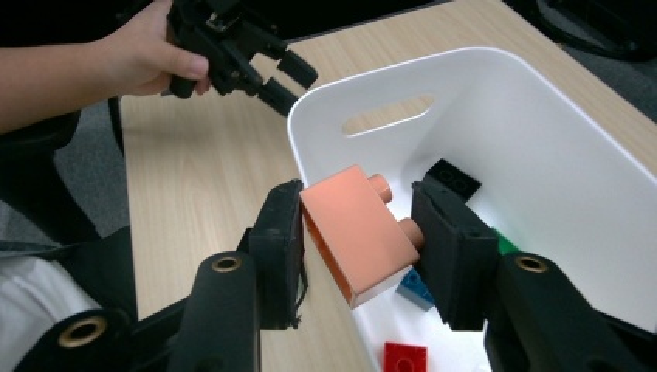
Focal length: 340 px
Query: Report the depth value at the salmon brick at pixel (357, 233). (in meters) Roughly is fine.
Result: 0.09 meters from the camera.
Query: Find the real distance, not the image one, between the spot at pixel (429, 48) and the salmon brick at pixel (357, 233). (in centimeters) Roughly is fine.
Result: Around 47 centimeters.
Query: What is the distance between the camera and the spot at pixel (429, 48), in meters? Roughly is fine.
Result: Roughly 0.48 meters.
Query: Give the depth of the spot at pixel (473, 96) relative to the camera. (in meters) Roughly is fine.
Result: The spot at pixel (473, 96) sits about 0.28 meters away.
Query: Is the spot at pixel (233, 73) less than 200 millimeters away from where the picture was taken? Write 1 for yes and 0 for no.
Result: 0
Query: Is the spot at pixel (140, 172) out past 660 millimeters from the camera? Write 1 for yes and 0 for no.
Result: 0
